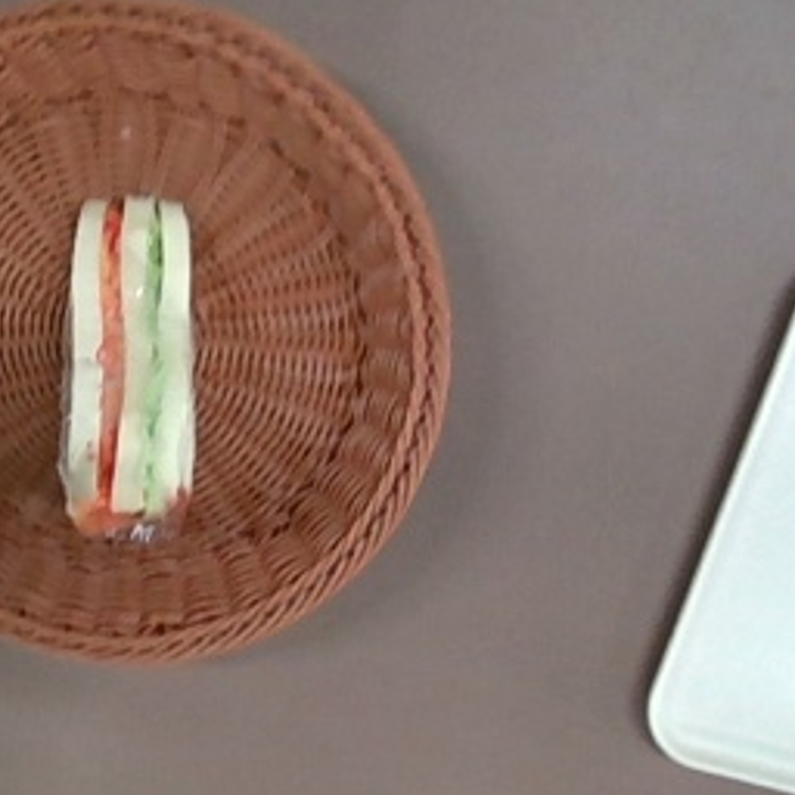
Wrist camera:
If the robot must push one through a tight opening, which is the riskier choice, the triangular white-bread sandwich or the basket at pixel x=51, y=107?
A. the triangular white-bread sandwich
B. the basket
B
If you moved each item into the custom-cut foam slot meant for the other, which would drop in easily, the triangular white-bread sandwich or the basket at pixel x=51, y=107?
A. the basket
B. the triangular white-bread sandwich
B
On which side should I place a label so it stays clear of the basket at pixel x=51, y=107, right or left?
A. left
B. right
B
